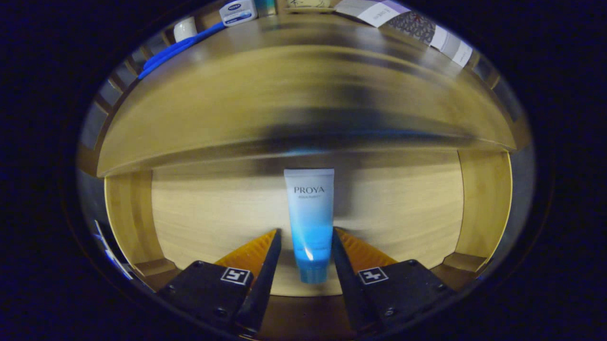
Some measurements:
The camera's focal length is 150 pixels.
From this vantage point, how far off is the surface at (253, 270)?
1) 10.0 centimeters
2) 6.4 centimeters
Answer: 2
What's the range from the camera to the surface at (246, 198)?
1) 3.2 centimeters
2) 13.1 centimeters
3) 6.5 centimeters
4) 1.6 centimeters
Answer: 2
What is the depth value of the surface at (376, 224)?
1) 12.2 centimeters
2) 21.3 centimeters
Answer: 1
